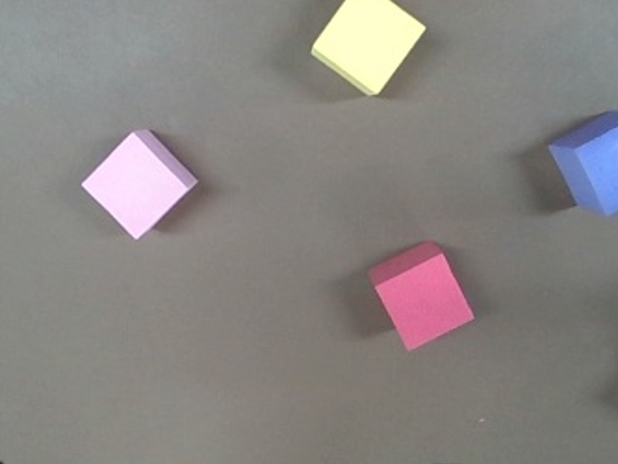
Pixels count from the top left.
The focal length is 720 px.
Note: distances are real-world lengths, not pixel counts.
Report the point-to-point distance between the point at [38, 227] and the point at [134, 99]. Reply in plain English. Approximately 0.142m.
depth from camera for the point at [349, 398]
Reply in plain English. I'd estimate 0.652m.
How distant is the point at [349, 398] from the point at [321, 164]? Reply in plain English. About 0.212m.
How far into the scene is the point at [38, 227], counting from the camera? Reply in plain English. About 0.619m from the camera.
Is the point at [195, 435] nearer the camera than the point at [607, 134] is? Yes or no? No.
What depth does the camera see the point at [570, 203] at? Reply in plain English. It's 0.626m away.
